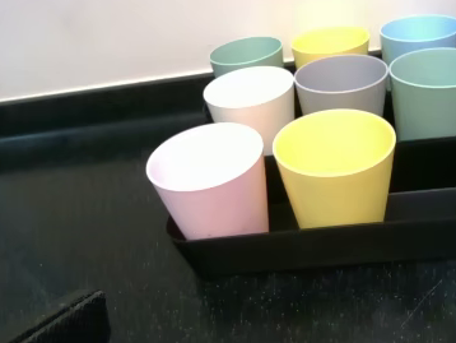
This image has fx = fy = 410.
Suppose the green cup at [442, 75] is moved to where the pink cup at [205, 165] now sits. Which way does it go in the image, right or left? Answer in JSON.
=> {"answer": "left"}
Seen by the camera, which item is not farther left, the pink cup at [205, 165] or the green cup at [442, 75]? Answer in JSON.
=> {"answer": "the green cup"}
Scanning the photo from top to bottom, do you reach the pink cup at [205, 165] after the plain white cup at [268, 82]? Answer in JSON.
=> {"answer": "yes"}
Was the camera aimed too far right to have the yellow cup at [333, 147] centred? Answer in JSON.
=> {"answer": "no"}
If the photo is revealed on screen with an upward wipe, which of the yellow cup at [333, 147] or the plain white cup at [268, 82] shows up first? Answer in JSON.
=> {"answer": "the yellow cup"}
